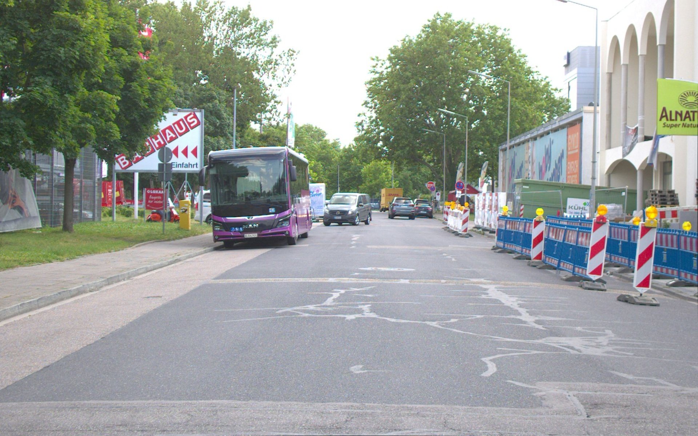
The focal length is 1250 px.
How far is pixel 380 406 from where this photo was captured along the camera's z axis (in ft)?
30.2

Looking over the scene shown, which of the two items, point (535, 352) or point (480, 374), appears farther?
point (535, 352)

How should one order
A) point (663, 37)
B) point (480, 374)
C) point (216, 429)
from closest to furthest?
point (216, 429) → point (480, 374) → point (663, 37)

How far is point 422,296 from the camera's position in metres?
18.9

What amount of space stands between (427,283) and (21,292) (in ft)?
22.5

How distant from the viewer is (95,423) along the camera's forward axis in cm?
843

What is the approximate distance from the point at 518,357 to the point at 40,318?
7.21 metres

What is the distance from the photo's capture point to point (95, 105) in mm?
34293

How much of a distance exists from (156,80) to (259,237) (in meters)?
6.00

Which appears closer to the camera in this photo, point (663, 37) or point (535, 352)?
point (535, 352)

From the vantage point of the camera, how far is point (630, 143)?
7022 centimetres

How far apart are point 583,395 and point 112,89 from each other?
85.1 ft

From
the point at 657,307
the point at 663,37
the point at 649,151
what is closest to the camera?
the point at 657,307

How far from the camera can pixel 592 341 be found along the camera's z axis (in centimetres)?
1400

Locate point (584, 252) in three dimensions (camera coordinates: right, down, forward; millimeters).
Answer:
(4872, 799, 25539)

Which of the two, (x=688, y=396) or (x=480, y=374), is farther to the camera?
(x=480, y=374)

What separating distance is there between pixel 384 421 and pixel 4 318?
8835 millimetres

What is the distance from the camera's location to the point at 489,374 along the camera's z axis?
35.6 ft

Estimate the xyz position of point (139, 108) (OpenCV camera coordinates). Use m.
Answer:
(-6.68, -3.36, 40.04)

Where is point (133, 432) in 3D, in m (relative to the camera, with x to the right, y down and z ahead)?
(-1.38, 1.41, 8.08)

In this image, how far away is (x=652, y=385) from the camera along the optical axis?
1068 cm

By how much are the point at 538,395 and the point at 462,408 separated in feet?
3.19

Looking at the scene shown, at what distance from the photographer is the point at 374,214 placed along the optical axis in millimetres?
70799
